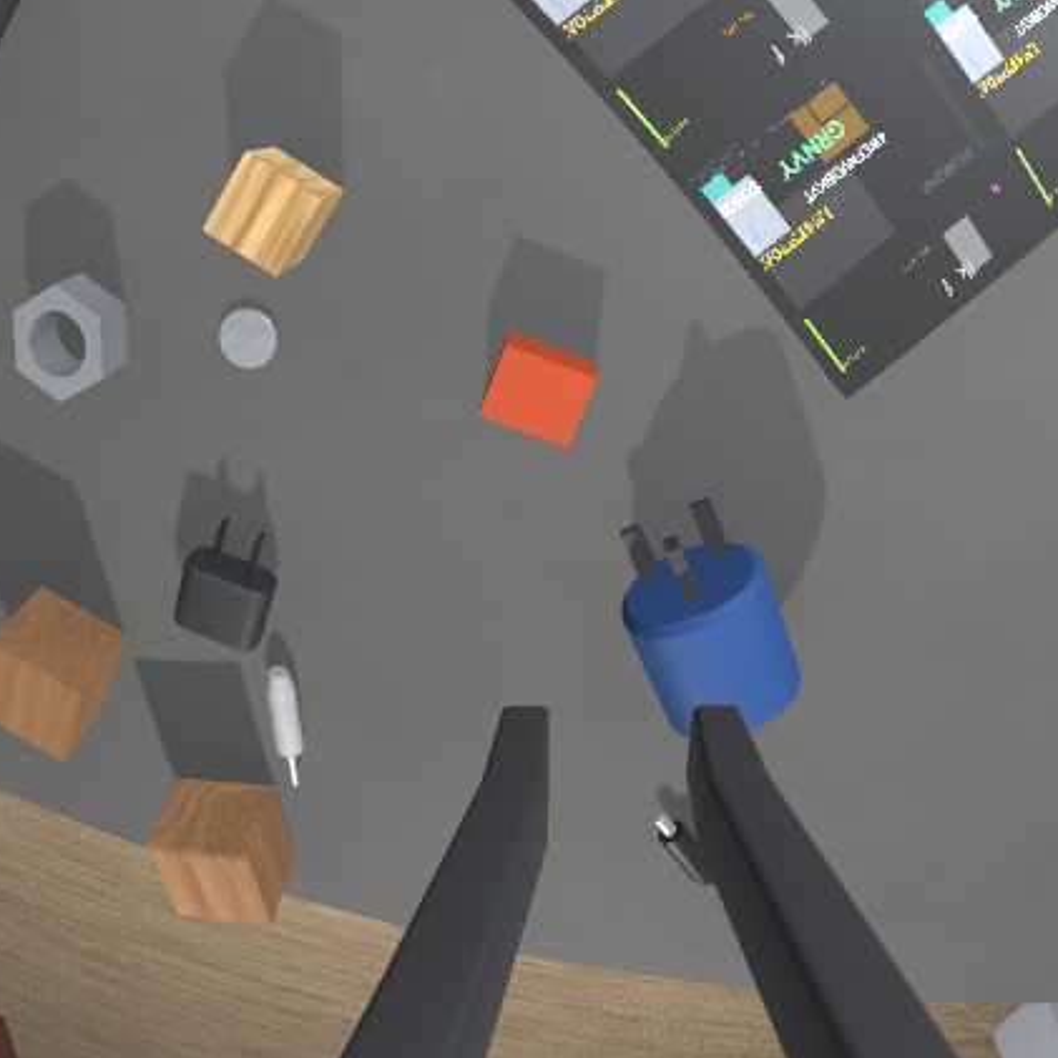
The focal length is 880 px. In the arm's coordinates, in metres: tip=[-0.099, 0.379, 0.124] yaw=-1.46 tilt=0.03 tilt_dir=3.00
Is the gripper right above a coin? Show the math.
Coin: pixel (247, 338)
Spot straight below the gripper: (597, 446)
Gap right in the picture ≈ -0.103 m
Gap up in the picture ≈ 0.036 m
Picture right, in the arm's axes = (cos(yaw), sin(yaw)) = (cos(-1.46), sin(-1.46)) = (0.111, -0.994)
Picture up, in the arm's axes = (-sin(yaw), cos(yaw)) = (0.994, 0.111)
Move = gap right × picture right + gap up × picture up = -0.103 × (0.111, -0.994) + 0.036 × (0.994, 0.111) = (0.024, 0.106) m
Target = tip + move = (-0.099, 0.379) + (0.024, 0.106) = (-0.075, 0.485) m
Length of the move = √(0.024² + 0.106²) = 0.109 m
Lined up (within 0.02 m)? 0.109 ≥ 0.02, so no
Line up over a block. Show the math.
Block: pixel (539, 388)
Spot straight below the gripper: (597, 446)
Gap right in the picture ≈ -0.017 m
Gap up in the picture ≈ 0.023 m
Picture right, in the arm's axes = (cos(yaw), sin(yaw)) = (cos(-1.46), sin(-1.46)) = (0.111, -0.994)
Picture up, in the arm's axes = (-sin(yaw), cos(yaw)) = (0.994, 0.111)
Move = gap right × picture right + gap up × picture up = -0.017 × (0.111, -0.994) + 0.023 × (0.994, 0.111) = (0.021, 0.019) m
Target = tip + move = (-0.099, 0.379) + (0.021, 0.019) = (-0.078, 0.398) m
Length of the move = √(0.021² + 0.019²) = 0.028 m
Lined up already (within 0.02 m)? 0.028 ≥ 0.02, so no
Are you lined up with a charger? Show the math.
Charger: pixel (709, 627)
Spot straight below the gripper: (597, 446)
Gap right in the picture ≈ 0.030 m
Gap up in the picture ≈ -0.036 m
Picture right, in the arm's axes = (cos(yaw), sin(yaw)) = (cos(-1.46), sin(-1.46)) = (0.111, -0.994)
Picture up, in the arm's axes = (-sin(yaw), cos(yaw)) = (0.994, 0.111)
Move = gap right × picture right + gap up × picture up = 0.030 × (0.111, -0.994) + (-0.036) × (0.994, 0.111) = (-0.032, -0.034) m
Target = tip + move = (-0.099, 0.379) + (-0.032, -0.034) = (-0.131, 0.345) m
Length of the move = √((-0.032)² + (-0.034)²) = 0.047 m
Lined up (within 0.02 m)? 0.047 ≥ 0.02, so no
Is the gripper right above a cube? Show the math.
Cube: pixel (272, 209)
Spot straight below the gripper: (597, 446)
Gap right in the picture ≈ -0.084 m
Gap up in the picture ≈ 0.075 m
Picture right, in the arm's axes = (cos(yaw), sin(yaw)) = (cos(-1.46), sin(-1.46)) = (0.111, -0.994)
Picture up, in the arm's axes = (-sin(yaw), cos(yaw)) = (0.994, 0.111)
Move = gap right × picture right + gap up × picture up = -0.084 × (0.111, -0.994) + 0.075 × (0.994, 0.111) = (0.065, 0.092) m
Target = tip + move = (-0.099, 0.379) + (0.065, 0.092) = (-0.034, 0.471) m
Length of the move = √(0.065² + 0.092²) = 0.113 m
Lined up (within 0.02 m)? 0.113 ≥ 0.02, so no
